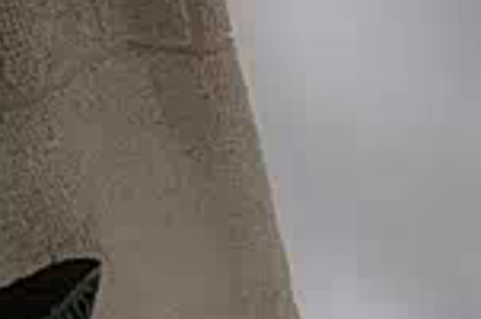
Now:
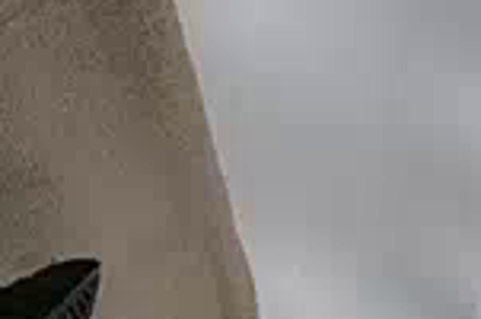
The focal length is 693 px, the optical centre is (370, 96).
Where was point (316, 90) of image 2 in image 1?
[387, 143]
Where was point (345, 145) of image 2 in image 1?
[415, 198]
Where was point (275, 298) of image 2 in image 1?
out of view
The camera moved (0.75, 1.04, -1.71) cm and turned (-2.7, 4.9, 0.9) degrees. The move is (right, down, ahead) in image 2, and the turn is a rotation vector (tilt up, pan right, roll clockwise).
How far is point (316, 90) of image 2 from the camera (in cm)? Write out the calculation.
Same point in image 1: (387, 143)
Lens distortion: small
With the camera's turn undone = (387, 143) rotated by (2.7, -4.9, -0.9) degrees = (328, 110)
Shift in y = 110 - 90 = 20 px
Pixels from centre = 110 - 96 = 14 px
Depth = (focal length × move down - pixels from centre × move ahead) / shift = (693 × 1.04 - 14 × (-1.71)) / 20 = (720.72 - (-23.94)) / 20 = 744.66 / 20 = 37.2 cm
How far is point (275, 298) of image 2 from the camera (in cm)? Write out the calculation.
Same point in image 1: out of view, so can't triangulate
Estimated depth ≈ 44.3 cm
